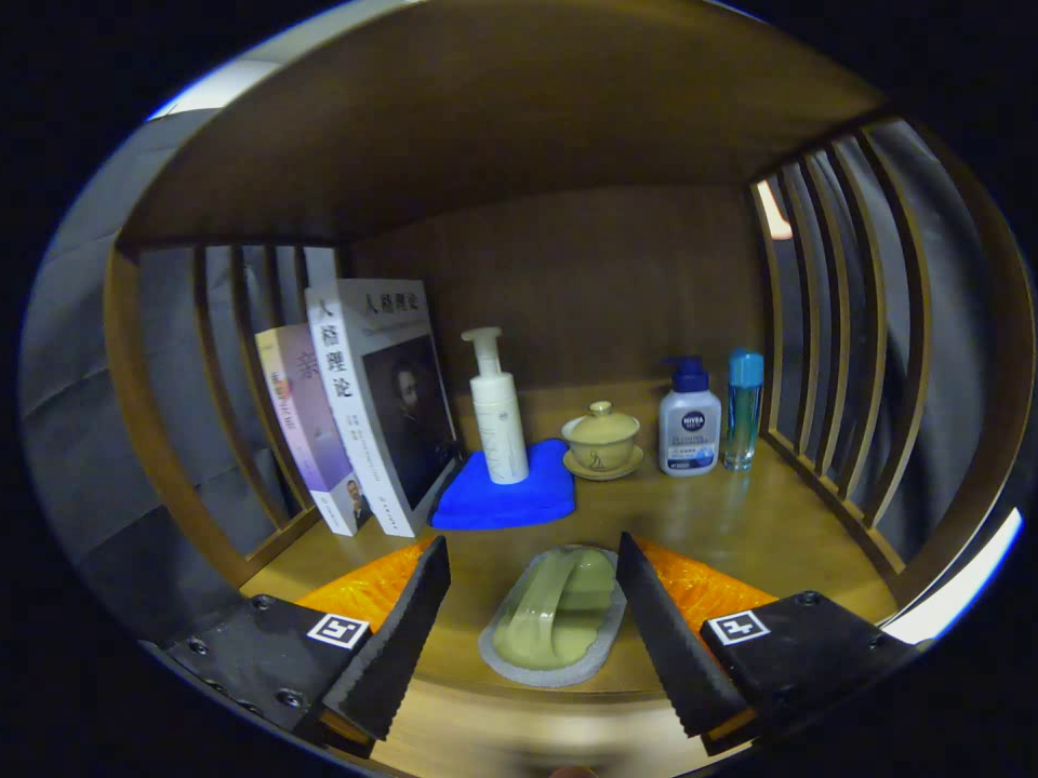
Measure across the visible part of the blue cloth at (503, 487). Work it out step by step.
True size ≈ 13.1 cm
Opposite edges: (440, 499), (571, 476)
Size in pixels = sqrt((571 - 440)^2 + (499 - 476)^2) = 133 px
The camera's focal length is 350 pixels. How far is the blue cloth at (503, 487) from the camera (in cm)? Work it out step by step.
Depth = focal length * true size / size in pixels = 350 * 13.1 / 133 = 34.5 cm
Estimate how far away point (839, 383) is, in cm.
21.3
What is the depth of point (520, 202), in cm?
35.6
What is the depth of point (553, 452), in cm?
40.9
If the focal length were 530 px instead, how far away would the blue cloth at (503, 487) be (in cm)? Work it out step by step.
Depth = focal length * true size / size in pixels = 530 * 13.1 / 133 = 52.2 cm
